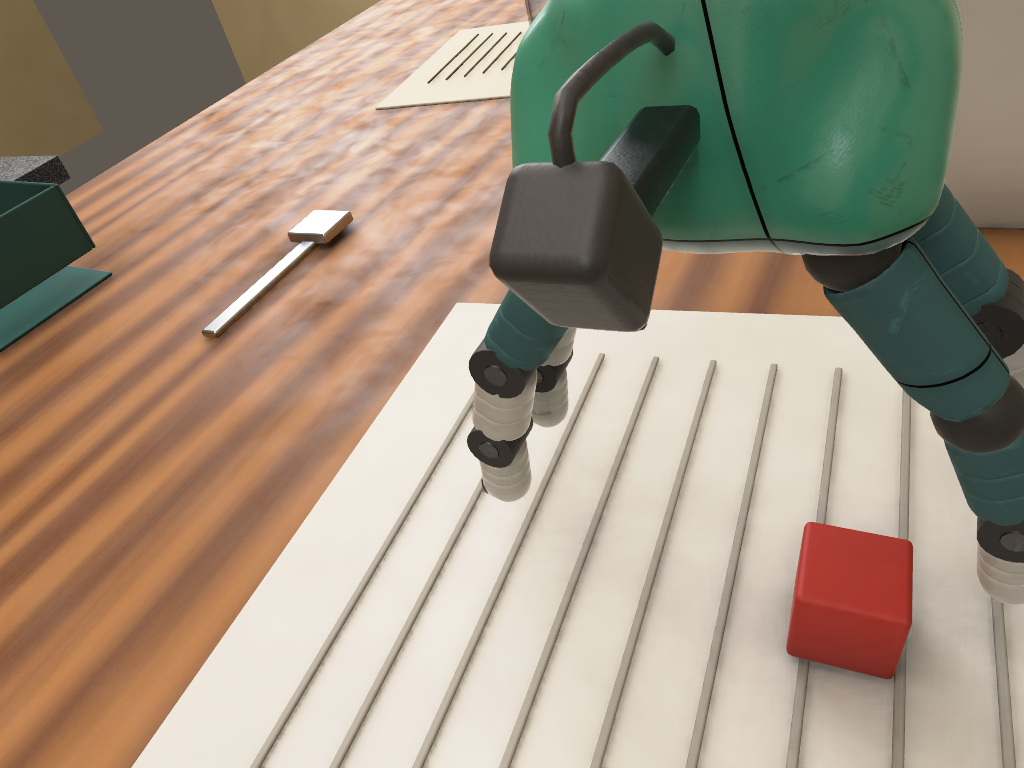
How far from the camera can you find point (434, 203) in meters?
0.565

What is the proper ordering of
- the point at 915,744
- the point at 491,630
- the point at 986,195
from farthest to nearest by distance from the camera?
the point at 986,195 → the point at 491,630 → the point at 915,744

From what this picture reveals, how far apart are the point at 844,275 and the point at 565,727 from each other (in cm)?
15.8

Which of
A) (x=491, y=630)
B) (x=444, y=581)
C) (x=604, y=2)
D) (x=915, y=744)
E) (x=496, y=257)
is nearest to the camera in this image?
(x=496, y=257)

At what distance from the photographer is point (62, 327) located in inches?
21.16

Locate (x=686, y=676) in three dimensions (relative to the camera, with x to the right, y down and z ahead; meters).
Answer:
(0.054, 0.090, 0.246)

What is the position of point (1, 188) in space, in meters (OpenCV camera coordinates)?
(-0.370, -0.142, 0.579)

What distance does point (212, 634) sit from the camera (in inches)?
12.04

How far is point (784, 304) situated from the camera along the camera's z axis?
0.390m

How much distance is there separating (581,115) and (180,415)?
0.335 m

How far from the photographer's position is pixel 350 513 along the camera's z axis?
1.090 ft

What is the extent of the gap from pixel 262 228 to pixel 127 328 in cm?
12.9

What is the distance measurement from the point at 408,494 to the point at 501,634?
0.084 meters

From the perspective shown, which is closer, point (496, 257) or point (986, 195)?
point (496, 257)

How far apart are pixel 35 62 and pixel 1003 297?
4254 mm

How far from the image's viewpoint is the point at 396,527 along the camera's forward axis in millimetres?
318

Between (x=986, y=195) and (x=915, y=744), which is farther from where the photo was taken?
(x=986, y=195)

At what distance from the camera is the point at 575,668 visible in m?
0.256

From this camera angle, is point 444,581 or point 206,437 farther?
point 206,437

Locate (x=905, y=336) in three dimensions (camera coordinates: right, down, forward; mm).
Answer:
(80, -10, 162)

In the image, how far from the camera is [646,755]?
0.754 feet

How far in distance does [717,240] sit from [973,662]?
6.27 inches

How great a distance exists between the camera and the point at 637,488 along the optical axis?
1.016 feet
